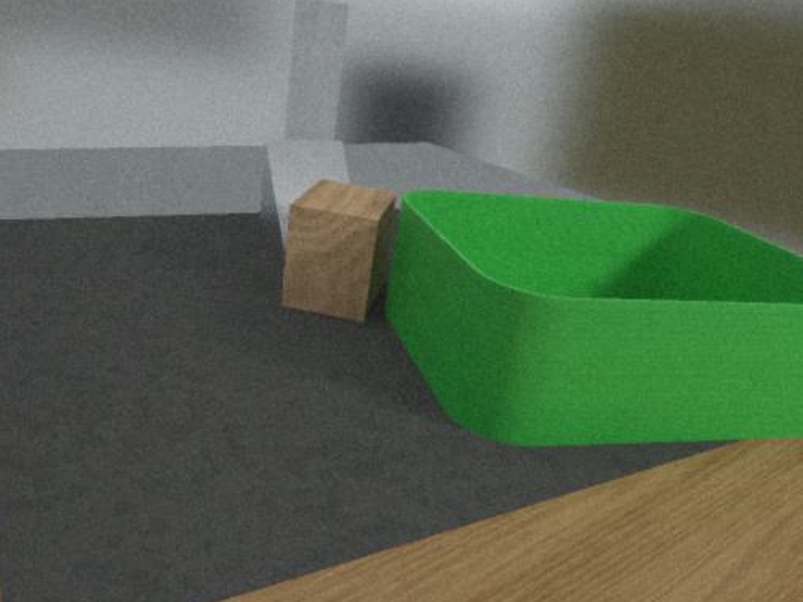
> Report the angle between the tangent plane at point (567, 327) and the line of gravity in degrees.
0
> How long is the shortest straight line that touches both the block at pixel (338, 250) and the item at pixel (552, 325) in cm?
0.9
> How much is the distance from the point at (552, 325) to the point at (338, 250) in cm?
16.2
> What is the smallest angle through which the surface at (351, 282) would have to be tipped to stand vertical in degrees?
0
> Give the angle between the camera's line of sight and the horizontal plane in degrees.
22
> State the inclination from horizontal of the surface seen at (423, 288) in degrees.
90
